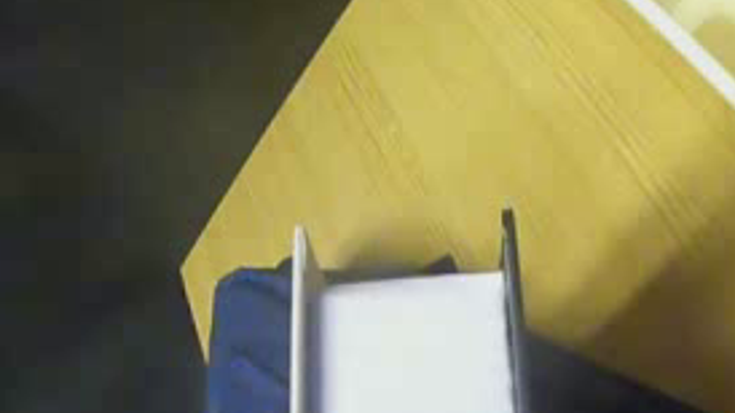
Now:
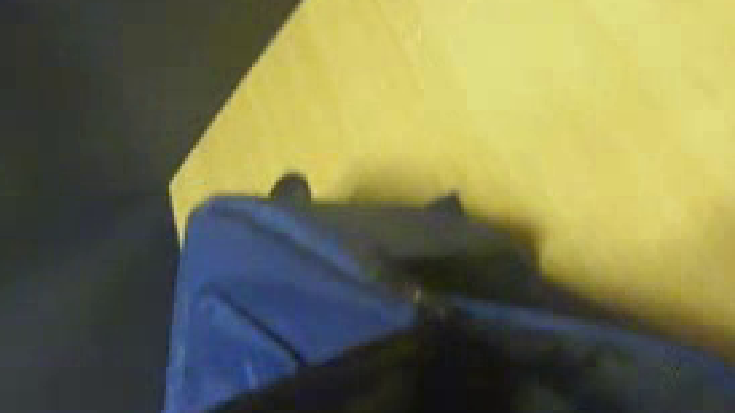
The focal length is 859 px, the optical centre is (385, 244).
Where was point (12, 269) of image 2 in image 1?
[43, 353]
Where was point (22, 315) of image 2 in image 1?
[56, 393]
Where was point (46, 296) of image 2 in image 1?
[77, 375]
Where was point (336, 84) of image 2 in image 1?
[322, 173]
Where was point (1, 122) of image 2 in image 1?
[23, 224]
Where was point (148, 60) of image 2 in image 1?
[151, 161]
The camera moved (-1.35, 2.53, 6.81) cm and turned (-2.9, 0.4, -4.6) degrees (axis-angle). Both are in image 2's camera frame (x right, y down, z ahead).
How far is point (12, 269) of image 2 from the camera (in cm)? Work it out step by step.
Same point in image 1: (43, 353)
Lens distortion: too large to triangulate
Depth by eye ≈ 64.0 cm
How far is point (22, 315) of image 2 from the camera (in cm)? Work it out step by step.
Same point in image 1: (56, 393)
Lens distortion: too large to triangulate
Depth by eye ≈ 65.9 cm
